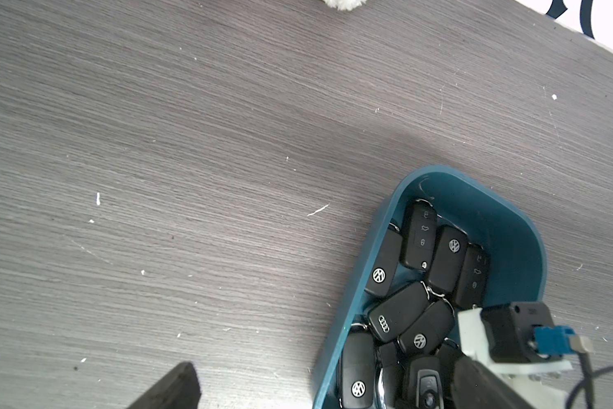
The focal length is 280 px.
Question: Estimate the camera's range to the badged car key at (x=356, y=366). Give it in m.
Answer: 0.244m

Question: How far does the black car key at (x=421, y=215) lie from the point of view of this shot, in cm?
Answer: 27.5cm

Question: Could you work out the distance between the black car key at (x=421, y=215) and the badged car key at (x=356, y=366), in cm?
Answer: 14.7cm

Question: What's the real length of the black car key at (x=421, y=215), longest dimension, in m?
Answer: 0.065m

